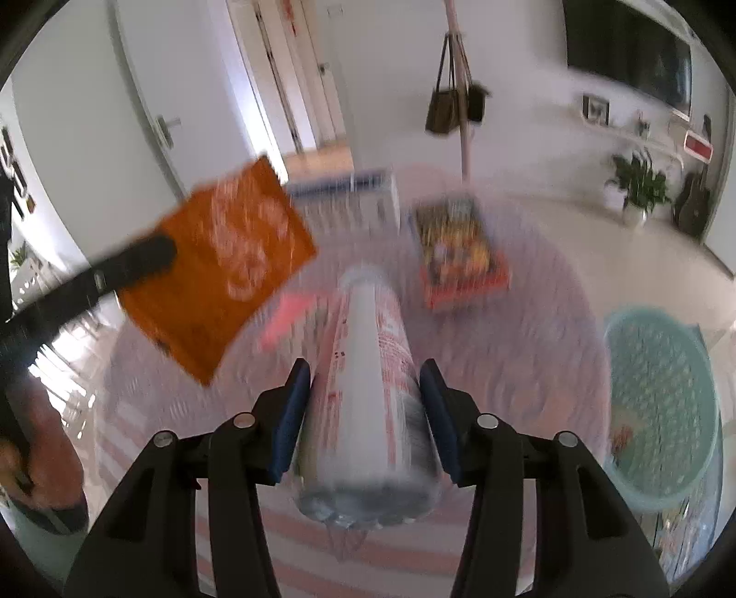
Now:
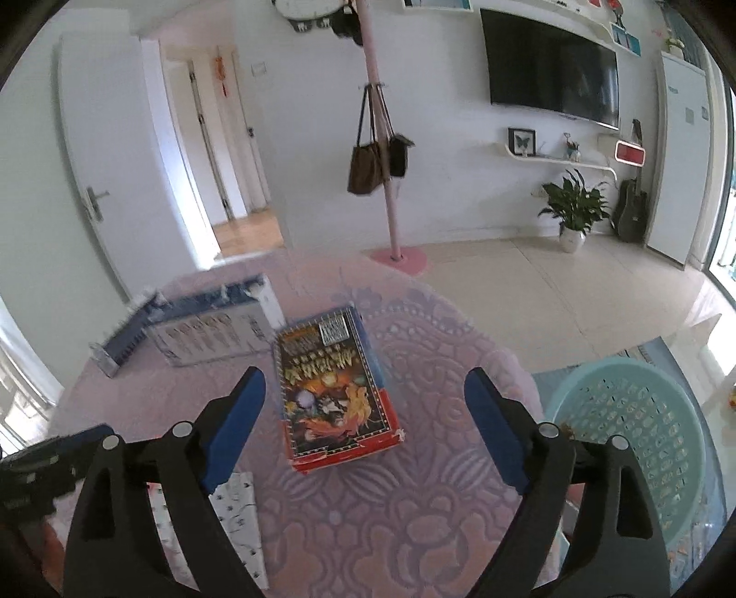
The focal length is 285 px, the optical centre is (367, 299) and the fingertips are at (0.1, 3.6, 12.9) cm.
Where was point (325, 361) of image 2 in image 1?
[454, 228]
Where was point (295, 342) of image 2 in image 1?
[430, 214]
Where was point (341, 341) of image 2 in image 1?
[465, 217]
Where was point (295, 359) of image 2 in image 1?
[431, 225]
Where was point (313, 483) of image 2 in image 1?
[433, 324]
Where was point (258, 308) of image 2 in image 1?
[388, 194]
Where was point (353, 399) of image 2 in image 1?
[475, 255]
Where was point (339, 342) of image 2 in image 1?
[463, 218]
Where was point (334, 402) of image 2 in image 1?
[461, 256]
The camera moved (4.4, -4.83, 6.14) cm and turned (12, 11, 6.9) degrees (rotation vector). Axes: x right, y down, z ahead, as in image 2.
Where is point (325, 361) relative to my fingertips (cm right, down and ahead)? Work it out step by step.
In image 1: (454, 228)
Lens distortion: too large to triangulate
Depth by eye ~ 15.4 cm
Right of the camera = (x - centre x) * depth / focal length = (325 - 367) * 15.4 / 285 = -2.3 cm
Down from the camera = (y - centre y) * depth / focal length = (361 - 299) * 15.4 / 285 = 3.4 cm
Offset = (right, down, depth) - fingertips = (-2.3, 3.4, 15.4) - (0.1, 3.6, 12.9) = (-2.4, -0.2, 2.5) cm
Between the fingers? no
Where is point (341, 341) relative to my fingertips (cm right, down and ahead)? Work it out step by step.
In image 1: (465, 217)
Lens distortion: too large to triangulate
Depth by eye ~ 16.2 cm
Right of the camera = (x - centre x) * depth / focal length = (341 - 367) * 16.2 / 285 = -1.5 cm
Down from the camera = (y - centre y) * depth / focal length = (341 - 299) * 16.2 / 285 = 2.4 cm
Offset = (right, down, depth) - fingertips = (-1.5, 2.4, 16.2) - (0.1, 3.6, 12.9) = (-1.6, -1.2, 3.3) cm
Between the fingers? no
